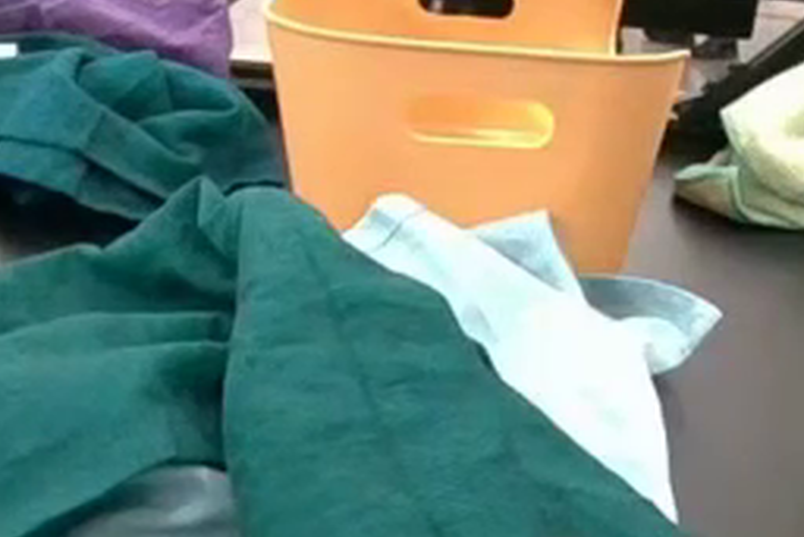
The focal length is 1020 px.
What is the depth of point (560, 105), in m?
0.416
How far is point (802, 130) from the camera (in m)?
0.607
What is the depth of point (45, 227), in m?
0.510
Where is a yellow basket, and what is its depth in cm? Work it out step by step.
Position in the image: (469, 98)
Opposite edges: (274, 59), (660, 129)
Span in the image = √((660 - 274)² + (129 - 59)²) = 392 px
True span ≈ 16.3 cm
Depth = focal length × true span / span in the image = 1020 × 16.3 / 392 = 42.4 cm
